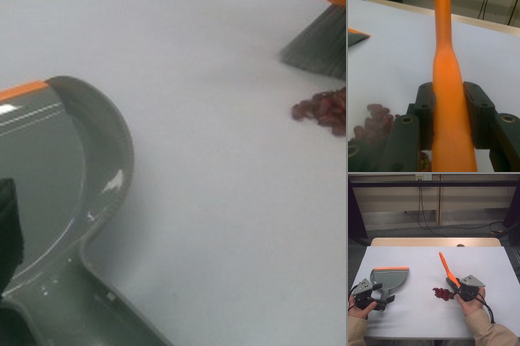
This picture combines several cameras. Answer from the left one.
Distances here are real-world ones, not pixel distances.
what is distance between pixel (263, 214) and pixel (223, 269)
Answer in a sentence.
The distance from pixel (263, 214) to pixel (223, 269) is 1.7 inches.

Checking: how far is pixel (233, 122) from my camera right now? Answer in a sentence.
Seen from the camera, pixel (233, 122) lies at a depth of 10.2 inches.

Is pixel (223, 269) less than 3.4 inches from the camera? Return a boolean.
False

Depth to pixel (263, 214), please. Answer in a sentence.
From where the picture was taken, pixel (263, 214) is about 8.1 inches away.

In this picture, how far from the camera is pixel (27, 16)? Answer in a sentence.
The photo places pixel (27, 16) at a depth of 13.0 inches.

